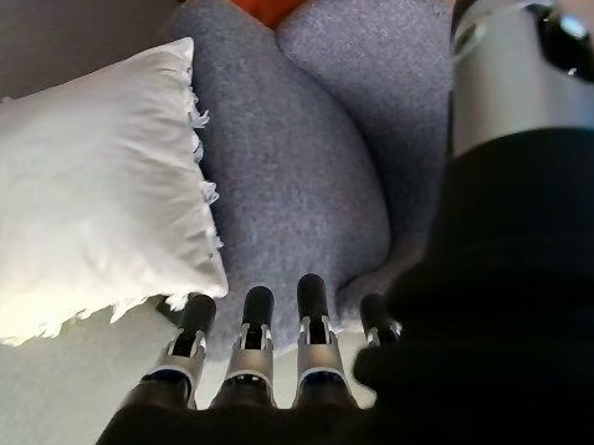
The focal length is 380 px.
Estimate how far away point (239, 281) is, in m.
0.54
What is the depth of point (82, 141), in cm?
50.5
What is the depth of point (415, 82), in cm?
92.1
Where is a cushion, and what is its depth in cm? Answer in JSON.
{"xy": [95, 218], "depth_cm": 47.9}
